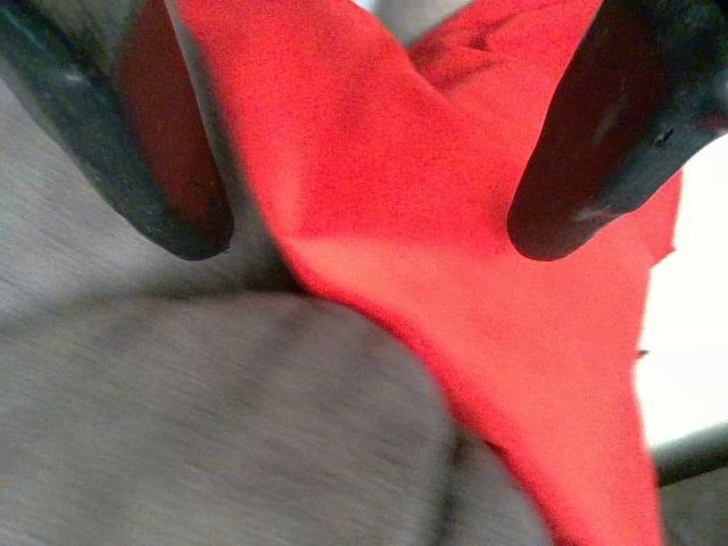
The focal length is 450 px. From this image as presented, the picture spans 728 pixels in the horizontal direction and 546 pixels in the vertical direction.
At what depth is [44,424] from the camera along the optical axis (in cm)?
7.1

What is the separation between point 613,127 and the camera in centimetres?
6.3

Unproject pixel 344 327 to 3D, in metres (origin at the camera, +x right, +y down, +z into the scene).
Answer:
(-0.005, 0.011, 0.090)

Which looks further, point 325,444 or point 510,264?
point 510,264

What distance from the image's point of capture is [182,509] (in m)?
0.062

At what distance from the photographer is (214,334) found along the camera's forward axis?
0.082 m

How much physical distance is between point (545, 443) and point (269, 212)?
0.261 ft

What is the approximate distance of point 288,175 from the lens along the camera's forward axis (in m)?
0.097

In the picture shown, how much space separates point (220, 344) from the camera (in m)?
0.081

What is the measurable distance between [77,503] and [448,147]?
0.106 meters

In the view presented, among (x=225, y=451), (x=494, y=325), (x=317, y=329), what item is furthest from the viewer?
(x=494, y=325)

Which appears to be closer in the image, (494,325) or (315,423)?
(315,423)

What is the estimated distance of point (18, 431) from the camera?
70 mm

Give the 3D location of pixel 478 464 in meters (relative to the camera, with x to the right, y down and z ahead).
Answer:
(0.022, 0.038, 0.088)

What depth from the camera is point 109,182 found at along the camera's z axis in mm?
65

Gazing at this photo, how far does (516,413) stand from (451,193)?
5.5 cm

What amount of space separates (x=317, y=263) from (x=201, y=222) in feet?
0.080

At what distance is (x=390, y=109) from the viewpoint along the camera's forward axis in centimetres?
11.8

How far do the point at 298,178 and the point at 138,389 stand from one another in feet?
0.170

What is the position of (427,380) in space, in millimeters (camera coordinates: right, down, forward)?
(12, 22, 90)

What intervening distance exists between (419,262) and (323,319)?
2.7 centimetres

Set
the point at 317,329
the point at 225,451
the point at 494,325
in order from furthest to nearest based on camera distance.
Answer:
the point at 494,325 > the point at 317,329 > the point at 225,451

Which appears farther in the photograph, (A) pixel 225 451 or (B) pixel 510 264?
(B) pixel 510 264
